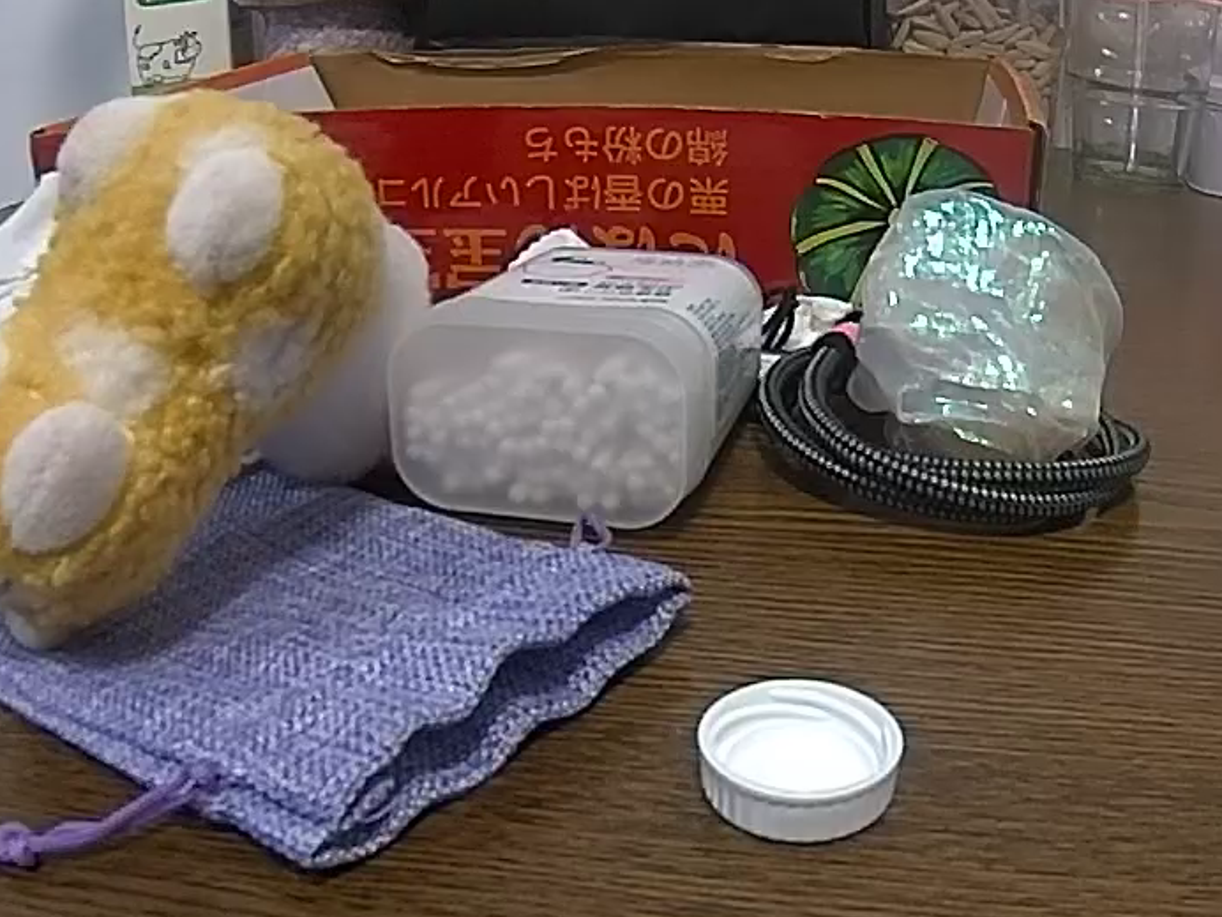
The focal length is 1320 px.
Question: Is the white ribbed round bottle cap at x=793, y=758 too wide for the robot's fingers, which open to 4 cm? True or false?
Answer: False.

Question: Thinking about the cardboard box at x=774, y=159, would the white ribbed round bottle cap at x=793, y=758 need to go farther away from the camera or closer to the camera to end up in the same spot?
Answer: Farther.

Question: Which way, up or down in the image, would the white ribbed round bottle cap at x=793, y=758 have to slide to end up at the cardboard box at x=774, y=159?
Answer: Up.

